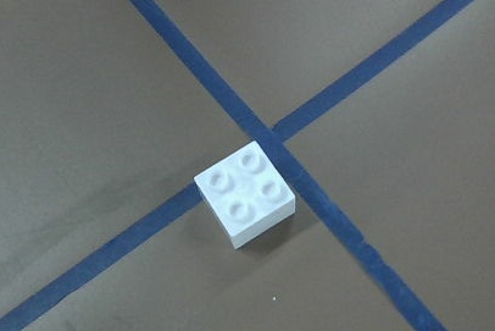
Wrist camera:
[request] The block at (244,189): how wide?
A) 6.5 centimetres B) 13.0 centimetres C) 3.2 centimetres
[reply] C) 3.2 centimetres
